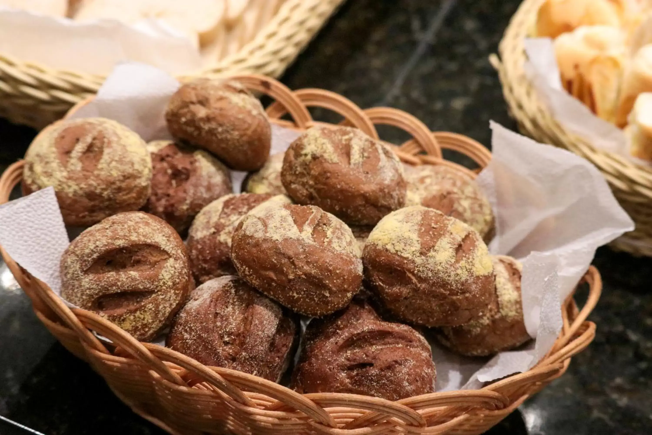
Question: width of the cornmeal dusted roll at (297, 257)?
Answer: 8.0 cm

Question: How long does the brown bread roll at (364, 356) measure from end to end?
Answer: 7.8 cm

